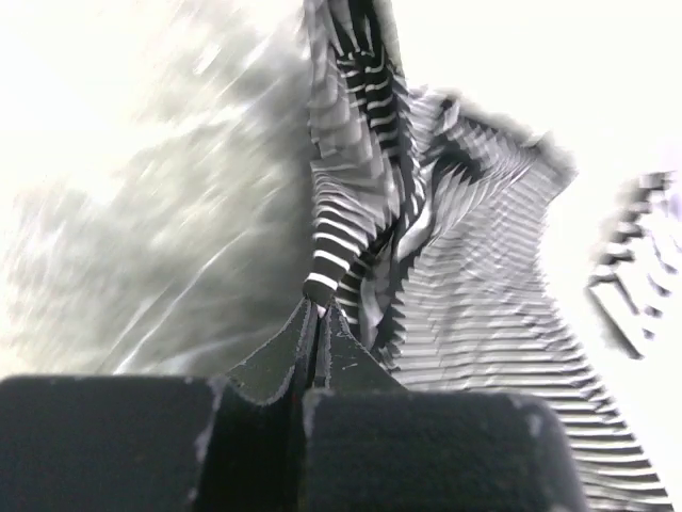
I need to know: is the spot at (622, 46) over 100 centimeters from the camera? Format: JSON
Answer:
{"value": false}
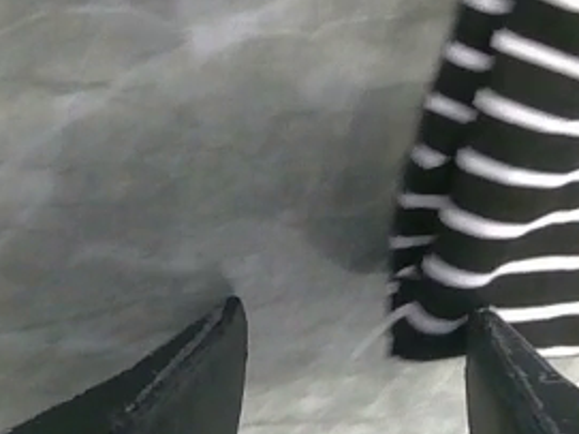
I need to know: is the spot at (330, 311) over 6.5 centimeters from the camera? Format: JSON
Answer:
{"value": true}
